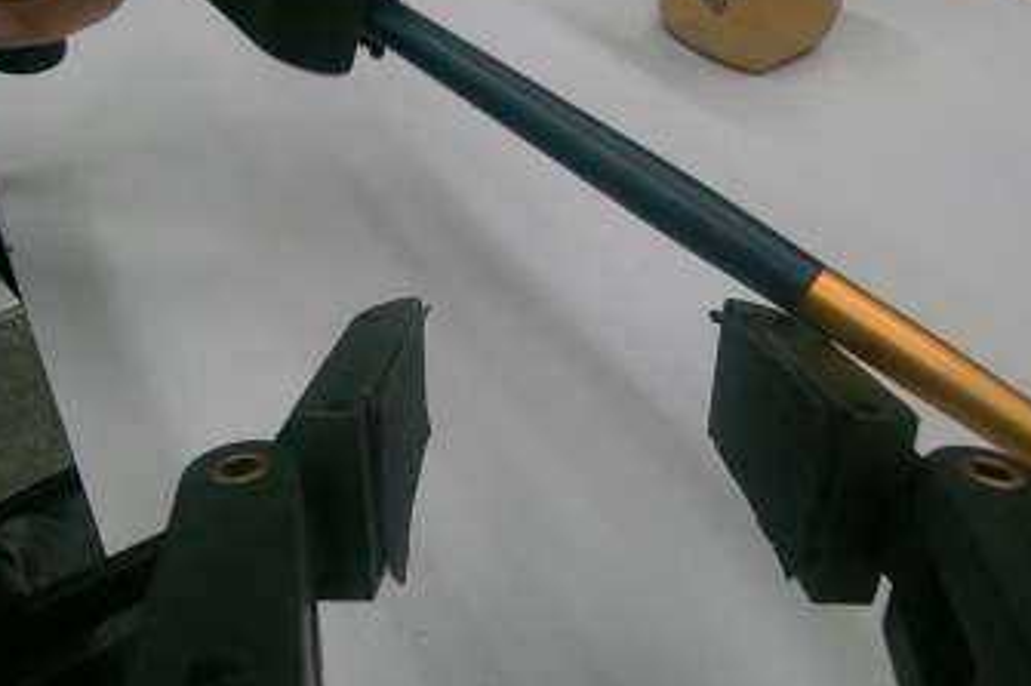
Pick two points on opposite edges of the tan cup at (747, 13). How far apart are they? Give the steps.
Real size ~ 7.8 cm
Edges: (663, 13), (835, 13)
Size in the image = 835 - 663 = 172 px
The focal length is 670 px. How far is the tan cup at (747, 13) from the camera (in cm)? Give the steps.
Distance from the camera = focal length * real size / size in the image = 670 * 7.8 / 172 = 30.4 cm
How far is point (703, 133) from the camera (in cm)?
28.5
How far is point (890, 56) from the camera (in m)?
0.322
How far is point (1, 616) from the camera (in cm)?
5.7
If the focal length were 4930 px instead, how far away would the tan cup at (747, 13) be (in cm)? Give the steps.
Distance from the camera = focal length * real size / size in the image = 4930 * 7.8 / 172 = 223.6 cm
